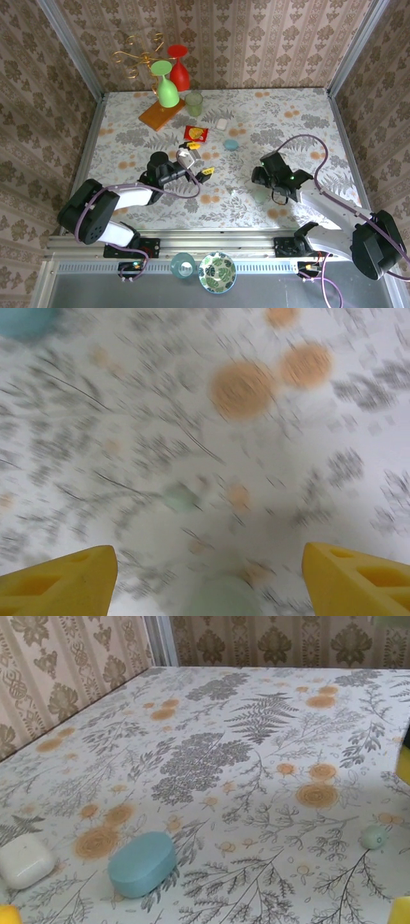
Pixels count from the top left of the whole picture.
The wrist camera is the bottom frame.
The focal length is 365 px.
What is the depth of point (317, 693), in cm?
54.7
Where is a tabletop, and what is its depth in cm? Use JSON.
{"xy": [269, 731], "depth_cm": 47.7}
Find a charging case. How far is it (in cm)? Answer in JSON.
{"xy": [142, 863], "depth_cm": 28.6}
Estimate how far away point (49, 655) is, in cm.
60.1
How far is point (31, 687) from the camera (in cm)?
58.3
